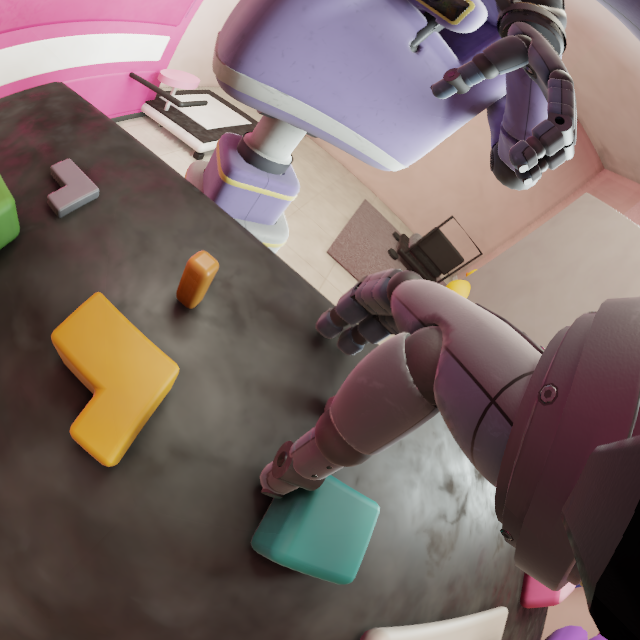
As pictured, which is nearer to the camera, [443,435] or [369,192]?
[443,435]

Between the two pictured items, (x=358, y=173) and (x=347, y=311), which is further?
(x=358, y=173)

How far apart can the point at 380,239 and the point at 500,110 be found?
2221 millimetres

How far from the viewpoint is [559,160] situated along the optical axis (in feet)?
0.349

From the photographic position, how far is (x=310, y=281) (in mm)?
1579

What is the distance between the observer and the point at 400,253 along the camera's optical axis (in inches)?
95.16

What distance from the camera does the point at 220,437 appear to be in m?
0.119

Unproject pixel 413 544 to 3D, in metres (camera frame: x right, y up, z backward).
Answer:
(0.070, -0.167, -0.147)

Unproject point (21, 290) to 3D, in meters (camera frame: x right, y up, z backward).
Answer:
(-0.151, 0.015, -0.078)

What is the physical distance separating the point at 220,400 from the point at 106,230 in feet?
0.404

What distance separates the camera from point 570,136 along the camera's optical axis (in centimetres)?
8.6

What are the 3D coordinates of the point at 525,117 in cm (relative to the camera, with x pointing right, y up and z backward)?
(24.6, 24.3, -19.7)

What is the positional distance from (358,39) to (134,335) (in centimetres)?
38.4

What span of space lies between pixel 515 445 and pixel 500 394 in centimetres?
1.1

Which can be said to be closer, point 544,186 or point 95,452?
point 95,452

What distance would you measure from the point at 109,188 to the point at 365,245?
220.3 cm

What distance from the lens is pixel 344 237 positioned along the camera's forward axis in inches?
80.81

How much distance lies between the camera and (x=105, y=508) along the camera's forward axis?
69mm

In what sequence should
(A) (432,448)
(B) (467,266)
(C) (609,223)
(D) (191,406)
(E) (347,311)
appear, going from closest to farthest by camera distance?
(D) (191,406), (E) (347,311), (A) (432,448), (C) (609,223), (B) (467,266)

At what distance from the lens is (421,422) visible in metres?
0.071

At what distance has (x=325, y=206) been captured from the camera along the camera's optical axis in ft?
7.116

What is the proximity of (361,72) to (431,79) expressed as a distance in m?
0.126

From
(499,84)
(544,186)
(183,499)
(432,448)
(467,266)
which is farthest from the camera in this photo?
(467,266)
